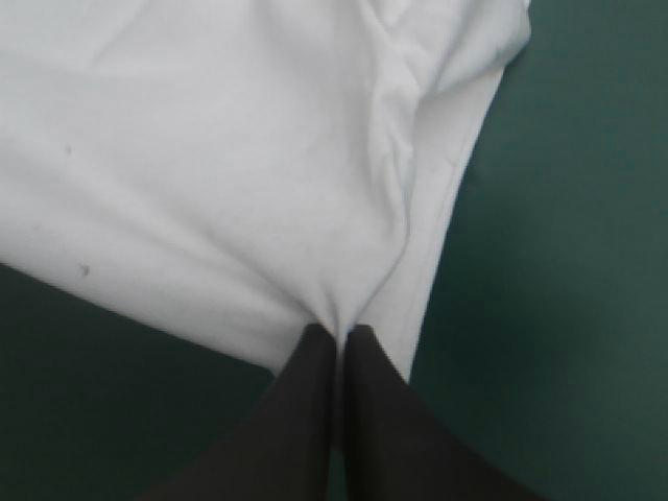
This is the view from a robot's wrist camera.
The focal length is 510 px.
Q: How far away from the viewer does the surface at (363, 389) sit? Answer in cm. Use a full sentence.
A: Looking through the camera, the surface at (363, 389) is about 9 cm away.
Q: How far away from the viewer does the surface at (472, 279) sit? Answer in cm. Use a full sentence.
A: Looking through the camera, the surface at (472, 279) is about 18 cm away.
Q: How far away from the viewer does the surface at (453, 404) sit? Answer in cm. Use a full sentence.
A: Looking through the camera, the surface at (453, 404) is about 18 cm away.
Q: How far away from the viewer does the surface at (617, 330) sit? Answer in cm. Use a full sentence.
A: Looking through the camera, the surface at (617, 330) is about 17 cm away.
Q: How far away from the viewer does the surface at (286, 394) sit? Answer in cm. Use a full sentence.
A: Looking through the camera, the surface at (286, 394) is about 9 cm away.
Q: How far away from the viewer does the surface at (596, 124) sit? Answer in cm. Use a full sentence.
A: Looking through the camera, the surface at (596, 124) is about 17 cm away.
